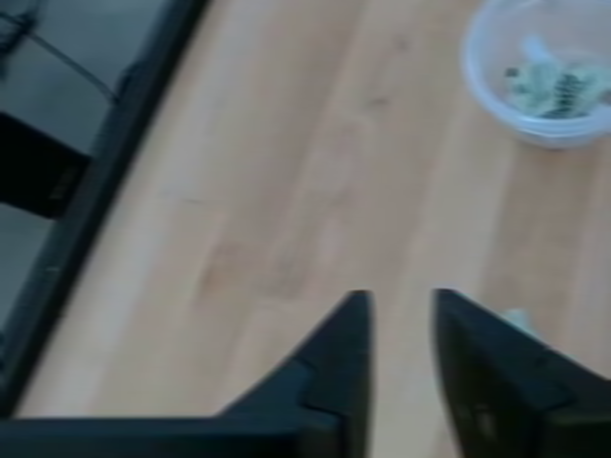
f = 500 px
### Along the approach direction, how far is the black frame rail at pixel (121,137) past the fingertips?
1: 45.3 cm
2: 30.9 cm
2: 30.9 cm

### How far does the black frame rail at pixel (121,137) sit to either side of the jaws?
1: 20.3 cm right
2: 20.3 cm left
2: 20.3 cm left

